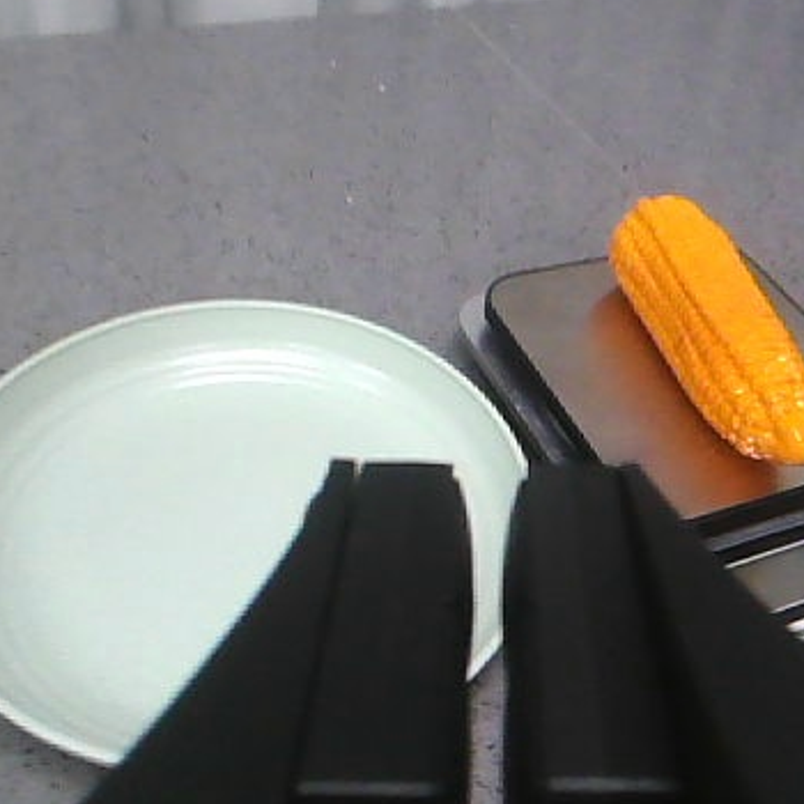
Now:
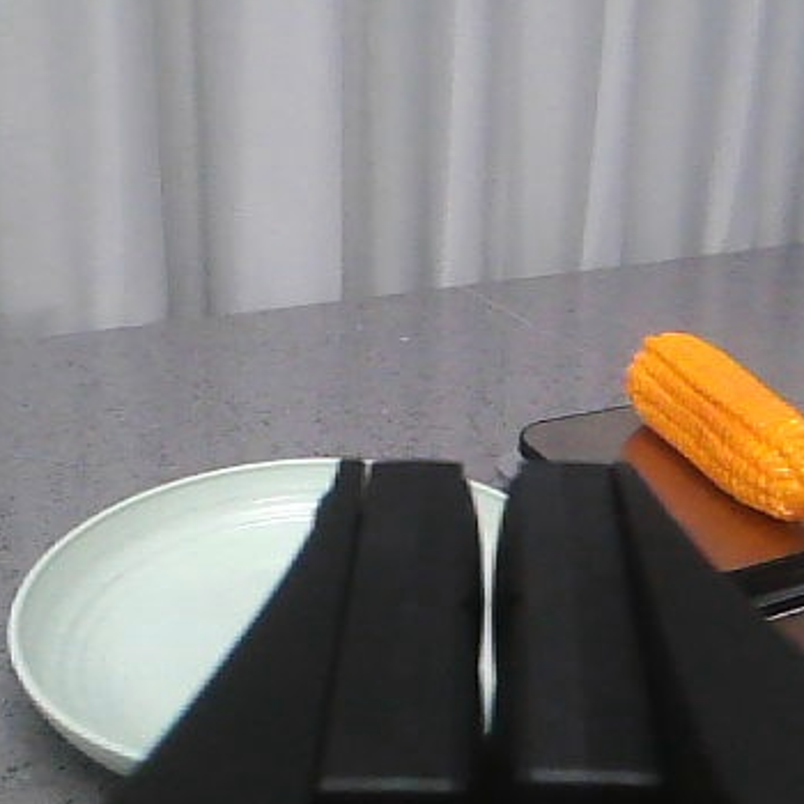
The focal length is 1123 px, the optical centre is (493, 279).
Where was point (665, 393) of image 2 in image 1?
[650, 278]
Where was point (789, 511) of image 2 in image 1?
[758, 455]
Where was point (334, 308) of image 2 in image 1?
[307, 31]
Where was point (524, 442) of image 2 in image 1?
[491, 304]
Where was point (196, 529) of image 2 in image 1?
[129, 374]
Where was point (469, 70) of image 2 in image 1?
out of view
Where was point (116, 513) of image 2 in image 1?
[38, 366]
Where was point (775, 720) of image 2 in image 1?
on the gripper
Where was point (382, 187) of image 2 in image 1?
out of view
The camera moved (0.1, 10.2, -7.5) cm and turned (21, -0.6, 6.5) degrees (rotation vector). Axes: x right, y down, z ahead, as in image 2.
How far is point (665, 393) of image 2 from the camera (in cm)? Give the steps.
Match in image 1: (650, 278)
Lens distortion: small
Corrected for the turn = (650, 278) rotated by (-21, 0.6, -6.5) degrees = (697, 688)
Shift in y = 688 - 393 = 295 px
Pixels from centre = 688 - 279 = 409 px
Depth = (focal length × move down - pixels from centre × move ahead) / shift = (1123 × 10.2 - 409 × (-7.5)) / 295 = (11454.6 - (-3067.5)) / 295 = 14522.1 / 295 = 49.2 cm
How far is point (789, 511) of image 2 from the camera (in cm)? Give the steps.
Match in image 1: (758, 455)
Lens distortion: small
Corrected for the turn = (758, 455) rotated by (-21, 0.6, -6.5) degrees = (853, 886)
Shift in y = 886 - 511 = 375 px
Pixels from centre = 886 - 279 = 607 px
Depth = (focal length × move down - pixels from centre × move ahead) / shift = (1123 × 10.2 - 607 × (-7.5)) / 375 = (11454.6 - (-4552.5)) / 375 = 16007.1 / 375 = 42.7 cm
